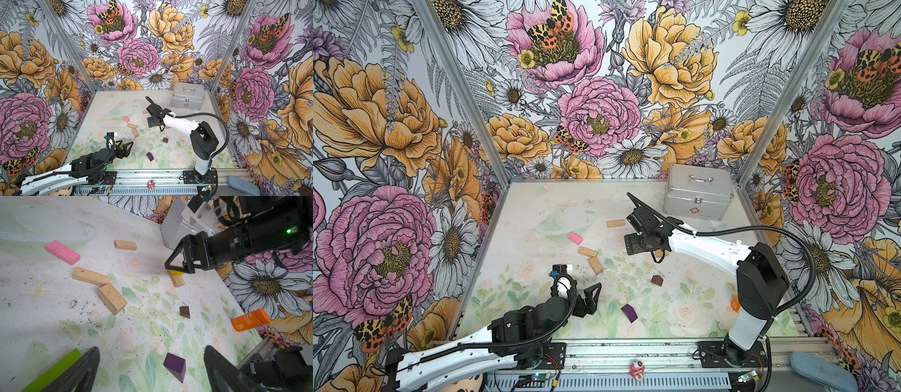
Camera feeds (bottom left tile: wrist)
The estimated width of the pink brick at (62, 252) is 31 mm.
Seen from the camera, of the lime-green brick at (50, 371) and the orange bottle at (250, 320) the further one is the orange bottle.
